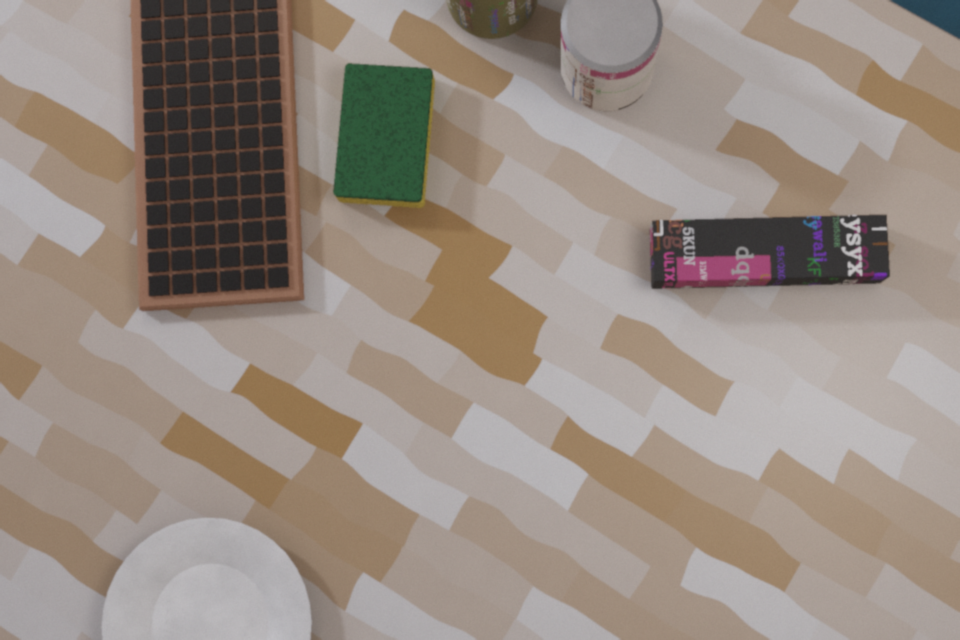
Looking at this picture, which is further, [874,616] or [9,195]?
[9,195]

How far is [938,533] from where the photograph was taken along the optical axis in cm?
108.7

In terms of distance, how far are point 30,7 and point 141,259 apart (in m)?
0.239

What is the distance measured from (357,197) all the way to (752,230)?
30.5 centimetres

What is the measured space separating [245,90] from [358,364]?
9.35 inches

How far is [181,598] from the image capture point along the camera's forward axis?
1.107 metres

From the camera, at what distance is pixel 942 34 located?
3.732 ft

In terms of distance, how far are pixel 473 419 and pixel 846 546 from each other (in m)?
0.300

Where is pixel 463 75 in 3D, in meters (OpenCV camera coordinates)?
(-0.013, -0.197, 1.155)

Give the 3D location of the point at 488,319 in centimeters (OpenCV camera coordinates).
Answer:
(0.7, 0.0, 112.7)

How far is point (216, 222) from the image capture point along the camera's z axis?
1.135 m

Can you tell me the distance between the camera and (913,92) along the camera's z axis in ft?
3.716

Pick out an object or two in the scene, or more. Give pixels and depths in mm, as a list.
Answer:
- keyboard (215, 153): 1140 mm
- box (769, 251): 1086 mm

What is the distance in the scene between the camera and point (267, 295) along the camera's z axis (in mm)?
1125

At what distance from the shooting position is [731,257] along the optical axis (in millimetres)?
1087

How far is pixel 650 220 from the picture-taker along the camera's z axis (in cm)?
113.1
